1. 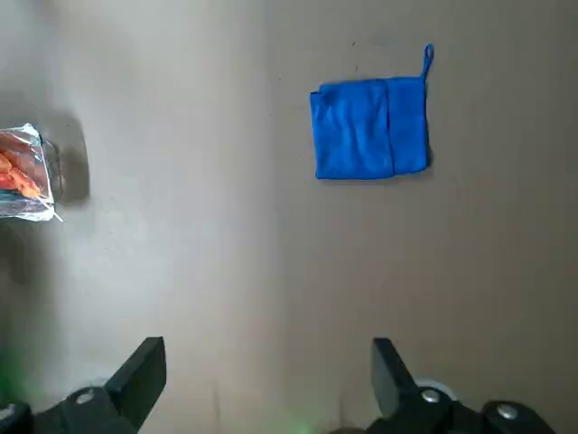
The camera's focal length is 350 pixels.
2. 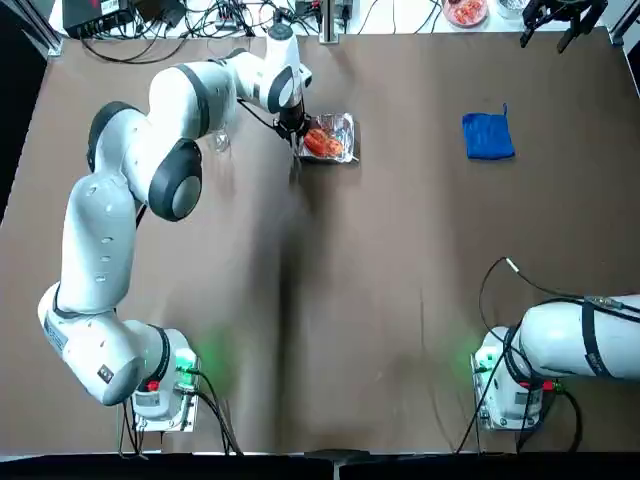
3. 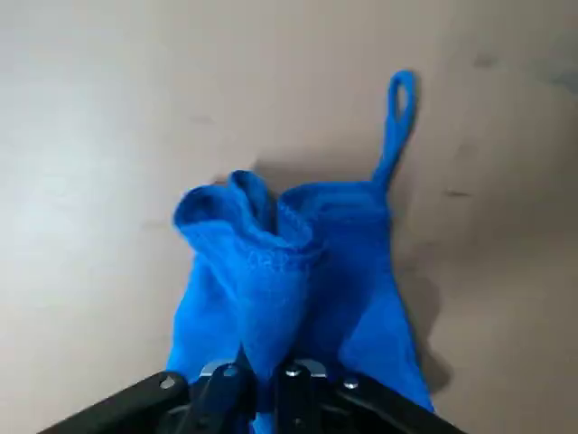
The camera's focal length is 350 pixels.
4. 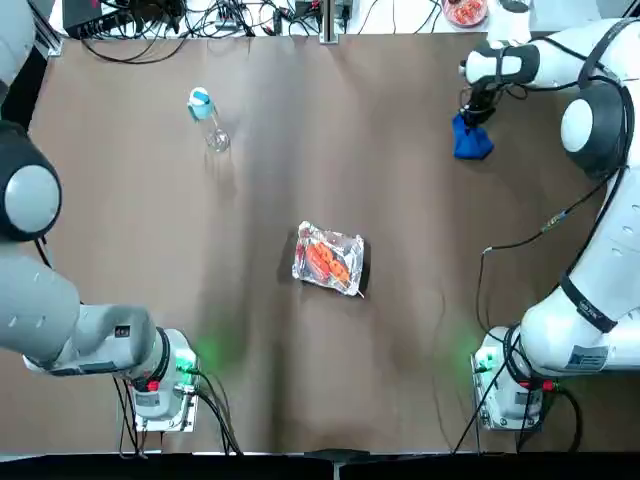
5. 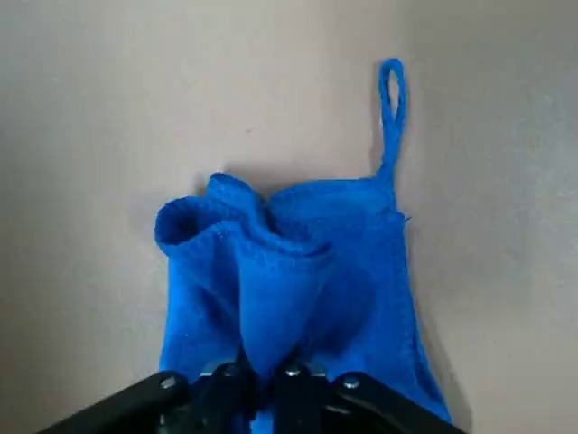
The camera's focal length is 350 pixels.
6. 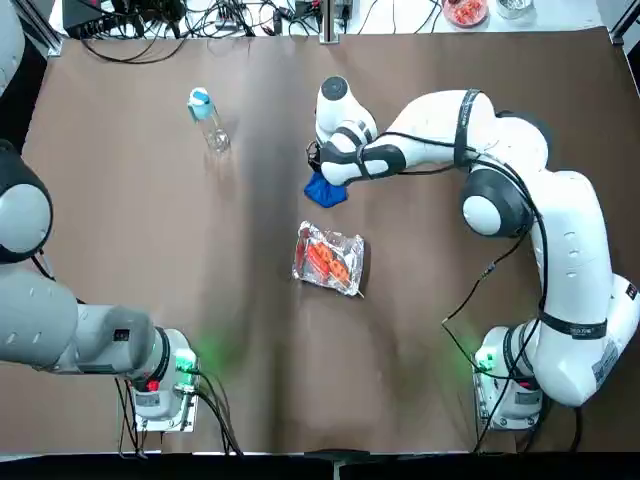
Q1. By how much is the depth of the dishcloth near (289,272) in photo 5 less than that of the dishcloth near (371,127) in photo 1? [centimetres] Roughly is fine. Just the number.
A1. 40

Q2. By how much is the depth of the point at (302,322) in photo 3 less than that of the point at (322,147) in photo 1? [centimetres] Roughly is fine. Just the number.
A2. 41

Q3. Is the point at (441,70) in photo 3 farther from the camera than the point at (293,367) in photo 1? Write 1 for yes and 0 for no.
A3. 0

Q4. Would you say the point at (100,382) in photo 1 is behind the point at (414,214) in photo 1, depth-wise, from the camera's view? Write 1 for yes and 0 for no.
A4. 1

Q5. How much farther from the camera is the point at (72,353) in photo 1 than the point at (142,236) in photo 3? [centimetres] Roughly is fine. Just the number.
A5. 51

